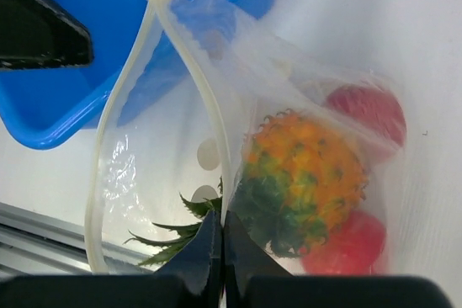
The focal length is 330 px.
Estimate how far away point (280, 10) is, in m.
0.358
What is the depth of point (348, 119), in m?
0.313
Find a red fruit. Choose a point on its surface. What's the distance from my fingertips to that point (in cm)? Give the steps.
Where the fingertips would meet: at (222, 217), depth: about 14.9 cm
Red fruit: at (373, 107), depth: about 32.7 cm
Forward = object depth - fingertip depth = 32.7 - 14.9 = 17.8 cm
Right of the fingertips: about 14.8 cm
Down from the fingertips: about -8.6 cm
Straight-line distance = sqrt(forward^2 + right^2 + down^2) = sqrt(17.8^2 + 14.8^2 + (-8.6)^2) = 24.7 cm
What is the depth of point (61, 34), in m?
0.108
